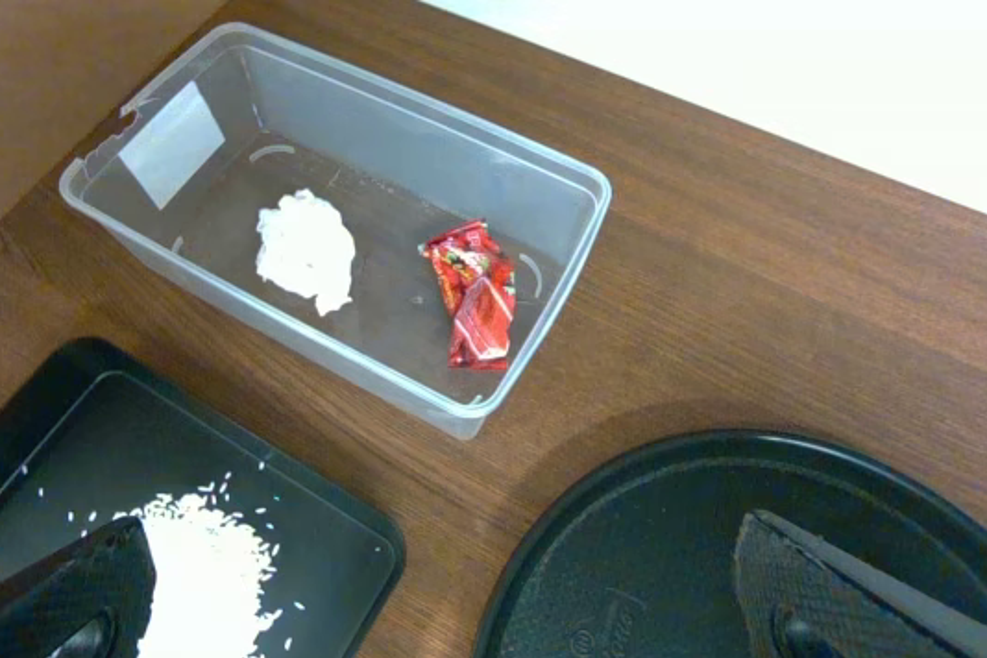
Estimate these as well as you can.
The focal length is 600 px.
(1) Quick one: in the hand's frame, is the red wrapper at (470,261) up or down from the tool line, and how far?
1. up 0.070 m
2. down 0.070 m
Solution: 2. down 0.070 m
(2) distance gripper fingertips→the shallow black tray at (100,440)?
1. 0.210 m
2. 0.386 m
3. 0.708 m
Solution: 2. 0.386 m
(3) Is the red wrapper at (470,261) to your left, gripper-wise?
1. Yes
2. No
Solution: 2. No
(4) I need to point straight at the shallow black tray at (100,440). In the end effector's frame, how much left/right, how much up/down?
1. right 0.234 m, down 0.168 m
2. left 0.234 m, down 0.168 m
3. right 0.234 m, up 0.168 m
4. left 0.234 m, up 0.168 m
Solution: 2. left 0.234 m, down 0.168 m
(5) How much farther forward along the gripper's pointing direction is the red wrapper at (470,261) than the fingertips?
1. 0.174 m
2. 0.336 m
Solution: 2. 0.336 m
